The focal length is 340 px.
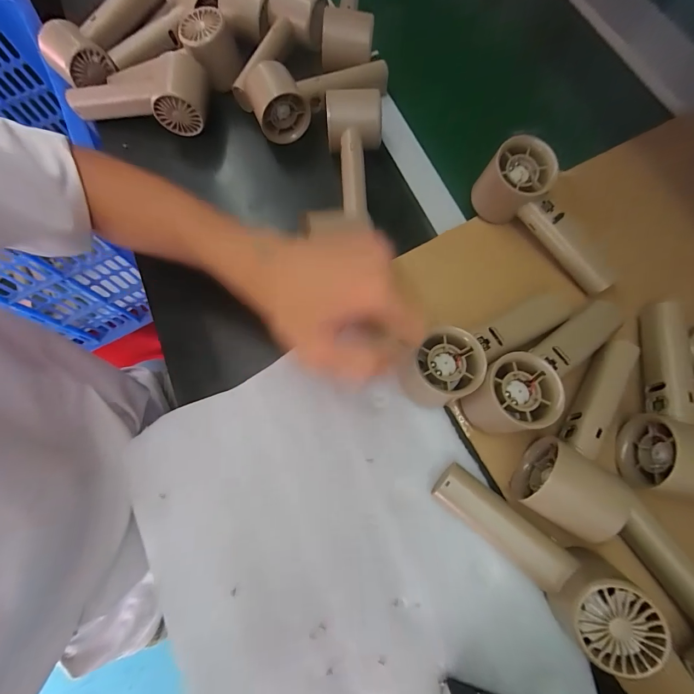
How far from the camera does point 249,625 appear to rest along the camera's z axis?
26.6 cm

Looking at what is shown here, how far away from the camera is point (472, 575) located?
0.883 feet

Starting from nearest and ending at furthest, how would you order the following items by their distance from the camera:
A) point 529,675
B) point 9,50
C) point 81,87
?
point 529,675
point 81,87
point 9,50

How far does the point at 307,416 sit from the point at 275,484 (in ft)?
0.212

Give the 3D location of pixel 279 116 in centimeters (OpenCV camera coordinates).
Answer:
(-7.5, -25.4, 37.8)

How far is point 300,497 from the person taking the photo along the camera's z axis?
0.298 meters

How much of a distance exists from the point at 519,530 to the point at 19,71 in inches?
36.20

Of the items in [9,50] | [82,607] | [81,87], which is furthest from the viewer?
[9,50]

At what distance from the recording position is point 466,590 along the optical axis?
0.268m

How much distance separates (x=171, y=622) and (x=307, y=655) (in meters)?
0.107

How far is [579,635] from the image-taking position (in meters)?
0.223

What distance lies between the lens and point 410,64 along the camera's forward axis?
0.853 metres

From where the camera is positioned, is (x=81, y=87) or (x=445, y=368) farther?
(x=81, y=87)

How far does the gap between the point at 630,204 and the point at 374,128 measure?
28.6 centimetres

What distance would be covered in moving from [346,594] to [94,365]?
0.985ft

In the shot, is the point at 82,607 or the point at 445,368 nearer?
the point at 445,368

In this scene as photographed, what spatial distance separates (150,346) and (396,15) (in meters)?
0.951

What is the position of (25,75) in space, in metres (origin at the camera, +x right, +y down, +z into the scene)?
(-0.520, -0.440, 0.555)

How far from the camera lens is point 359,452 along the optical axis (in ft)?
1.006

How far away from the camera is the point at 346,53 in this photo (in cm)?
40.2

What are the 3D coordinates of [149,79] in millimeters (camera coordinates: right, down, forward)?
(-223, -302, 387)

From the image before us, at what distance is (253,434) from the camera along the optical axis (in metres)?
0.314
